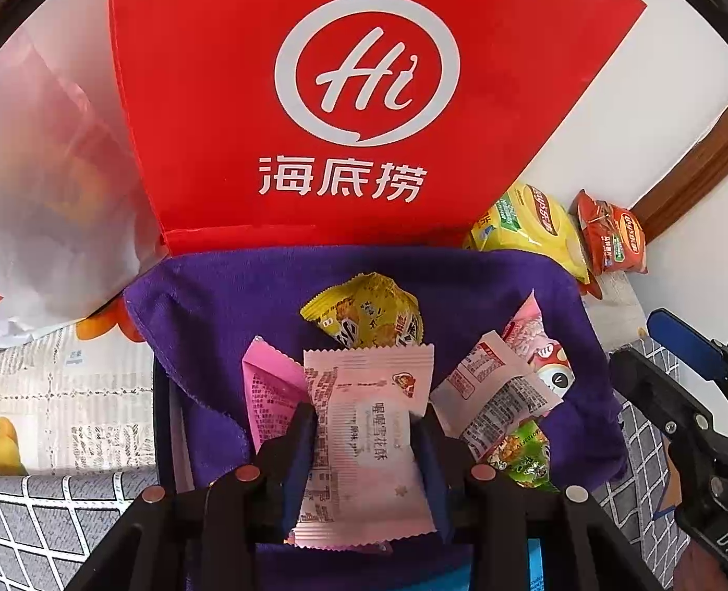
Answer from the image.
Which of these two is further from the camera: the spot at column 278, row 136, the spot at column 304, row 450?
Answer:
the spot at column 278, row 136
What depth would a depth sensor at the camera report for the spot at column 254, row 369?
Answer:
roughly 0.139 m
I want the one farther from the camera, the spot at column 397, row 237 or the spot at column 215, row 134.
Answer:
the spot at column 397, row 237
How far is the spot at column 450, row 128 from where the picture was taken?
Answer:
roughly 0.151 m
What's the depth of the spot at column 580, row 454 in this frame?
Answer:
roughly 0.197 m
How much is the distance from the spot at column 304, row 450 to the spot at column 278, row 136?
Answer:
roughly 0.139 m
